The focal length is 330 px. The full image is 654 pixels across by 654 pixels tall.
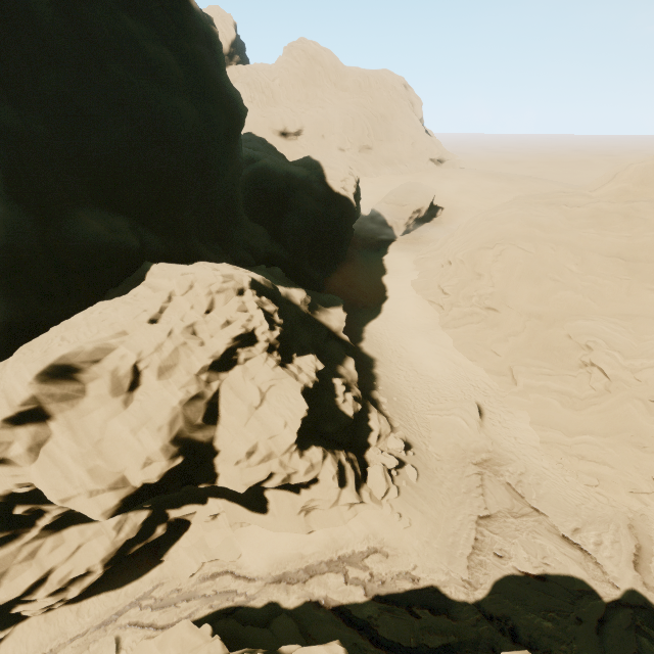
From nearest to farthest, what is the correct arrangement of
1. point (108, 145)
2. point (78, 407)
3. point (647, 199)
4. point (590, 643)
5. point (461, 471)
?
point (78, 407) → point (590, 643) → point (461, 471) → point (108, 145) → point (647, 199)

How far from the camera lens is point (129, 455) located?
34.8 feet

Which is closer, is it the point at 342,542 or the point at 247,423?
the point at 247,423

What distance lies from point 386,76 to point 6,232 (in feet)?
262

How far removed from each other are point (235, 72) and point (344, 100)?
29384mm

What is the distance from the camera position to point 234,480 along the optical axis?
12.4 meters

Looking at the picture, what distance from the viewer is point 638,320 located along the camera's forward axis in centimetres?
2052

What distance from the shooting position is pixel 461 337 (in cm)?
2858

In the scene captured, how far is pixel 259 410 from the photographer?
1420 cm

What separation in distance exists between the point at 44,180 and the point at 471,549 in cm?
3110

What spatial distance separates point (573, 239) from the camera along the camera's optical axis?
23625 mm

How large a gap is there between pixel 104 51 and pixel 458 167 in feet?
219

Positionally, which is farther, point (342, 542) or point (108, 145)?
point (108, 145)

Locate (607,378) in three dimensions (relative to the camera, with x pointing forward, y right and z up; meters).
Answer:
(19.86, 17.04, -3.13)

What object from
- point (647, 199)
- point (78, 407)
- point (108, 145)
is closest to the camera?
point (78, 407)

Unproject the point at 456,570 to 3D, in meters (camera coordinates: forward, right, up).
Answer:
(15.20, 6.01, -11.33)

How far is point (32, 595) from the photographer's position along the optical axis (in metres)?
12.7

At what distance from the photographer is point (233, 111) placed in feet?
87.6

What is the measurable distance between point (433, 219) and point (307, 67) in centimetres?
5032

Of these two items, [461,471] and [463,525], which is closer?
[463,525]

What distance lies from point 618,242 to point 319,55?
253ft

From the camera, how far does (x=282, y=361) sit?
1730 centimetres

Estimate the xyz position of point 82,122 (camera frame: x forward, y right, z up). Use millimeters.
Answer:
(21641, -16197, 13559)
